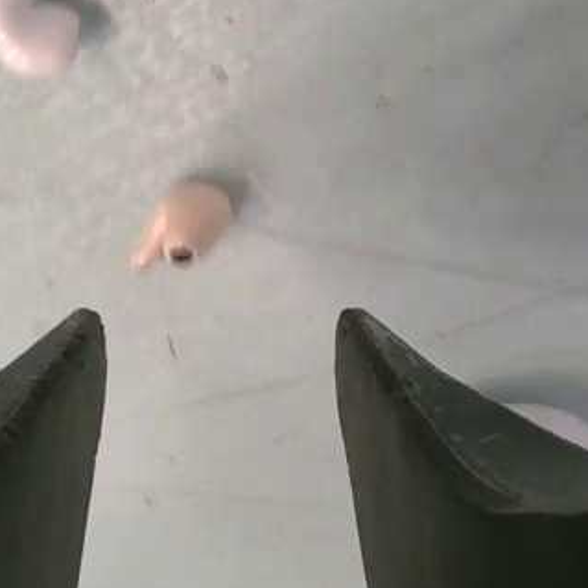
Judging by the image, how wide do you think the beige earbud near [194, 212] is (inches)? 0.8 inches
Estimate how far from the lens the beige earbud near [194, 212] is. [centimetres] 17.3 centimetres
